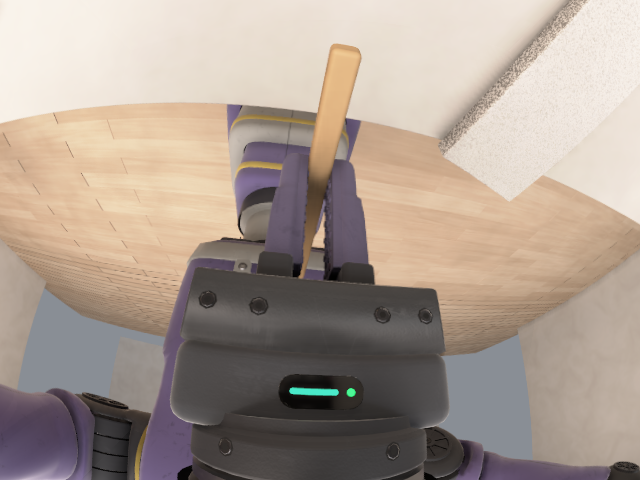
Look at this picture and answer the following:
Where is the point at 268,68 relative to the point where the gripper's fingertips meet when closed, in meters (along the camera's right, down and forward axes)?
(-0.039, -0.100, 0.060)

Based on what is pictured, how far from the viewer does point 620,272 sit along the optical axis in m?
1.983

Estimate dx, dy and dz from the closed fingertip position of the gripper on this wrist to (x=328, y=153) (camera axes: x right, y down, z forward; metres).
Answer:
(0.004, -0.001, -0.020)

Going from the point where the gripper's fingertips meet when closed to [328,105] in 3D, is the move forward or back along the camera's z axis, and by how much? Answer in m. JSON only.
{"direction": "back", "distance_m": 0.038}

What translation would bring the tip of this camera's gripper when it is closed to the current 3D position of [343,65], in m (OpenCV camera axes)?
(0.008, -0.022, -0.050)

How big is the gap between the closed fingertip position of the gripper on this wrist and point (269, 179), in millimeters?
269

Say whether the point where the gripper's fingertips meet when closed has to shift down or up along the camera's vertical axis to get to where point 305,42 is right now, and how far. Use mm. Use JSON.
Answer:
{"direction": "up", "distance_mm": 112}

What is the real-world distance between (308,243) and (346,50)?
4.13 inches

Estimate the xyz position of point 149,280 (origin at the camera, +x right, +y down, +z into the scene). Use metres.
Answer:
(-1.655, 0.393, 2.358)

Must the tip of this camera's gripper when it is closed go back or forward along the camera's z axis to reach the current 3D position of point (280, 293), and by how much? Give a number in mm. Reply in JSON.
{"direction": "back", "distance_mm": 57}

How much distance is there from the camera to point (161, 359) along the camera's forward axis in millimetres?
5232

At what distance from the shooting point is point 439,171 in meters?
1.224

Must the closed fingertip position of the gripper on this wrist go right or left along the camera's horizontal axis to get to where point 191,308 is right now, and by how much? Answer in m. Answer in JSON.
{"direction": "left", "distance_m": 0.030}

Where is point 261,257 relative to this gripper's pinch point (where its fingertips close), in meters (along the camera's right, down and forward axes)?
(-0.016, 0.037, -0.044)

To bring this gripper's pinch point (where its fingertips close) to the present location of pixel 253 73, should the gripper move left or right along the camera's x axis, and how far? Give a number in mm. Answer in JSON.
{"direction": "left", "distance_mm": 51}

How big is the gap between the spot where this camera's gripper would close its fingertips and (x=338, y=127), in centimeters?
3.3

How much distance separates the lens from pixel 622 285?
1926 millimetres

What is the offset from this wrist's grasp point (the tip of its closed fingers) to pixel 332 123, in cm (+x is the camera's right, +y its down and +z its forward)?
(0.6, -0.9, -3.2)
